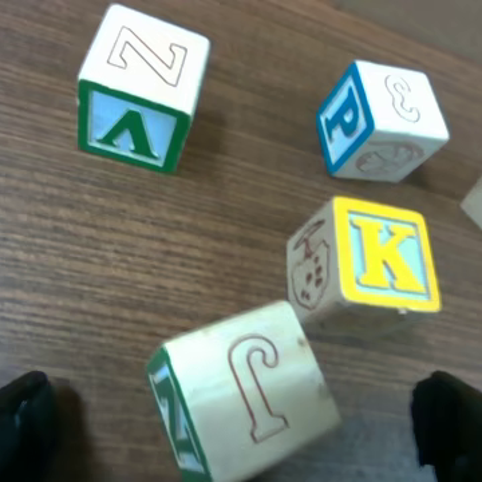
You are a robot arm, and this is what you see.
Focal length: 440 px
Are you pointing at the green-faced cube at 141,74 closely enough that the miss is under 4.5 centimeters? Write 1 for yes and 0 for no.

0

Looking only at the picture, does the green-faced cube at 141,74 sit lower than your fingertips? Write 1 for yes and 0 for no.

0

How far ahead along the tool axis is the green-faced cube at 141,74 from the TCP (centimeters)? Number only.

5.0

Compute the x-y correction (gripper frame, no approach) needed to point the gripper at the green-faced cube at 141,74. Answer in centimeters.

left: 2.5, up: 6.2

